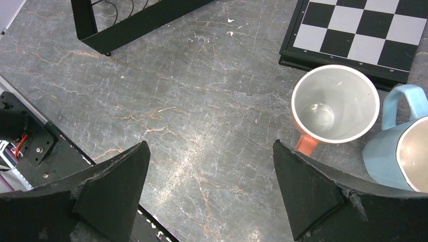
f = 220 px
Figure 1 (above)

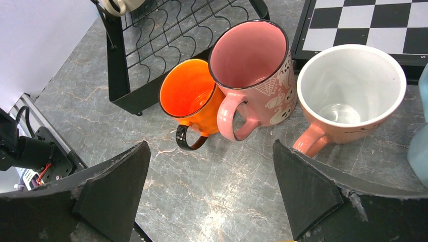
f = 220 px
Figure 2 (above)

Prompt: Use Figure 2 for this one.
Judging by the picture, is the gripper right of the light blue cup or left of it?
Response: left

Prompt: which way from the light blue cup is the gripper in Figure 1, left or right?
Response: left

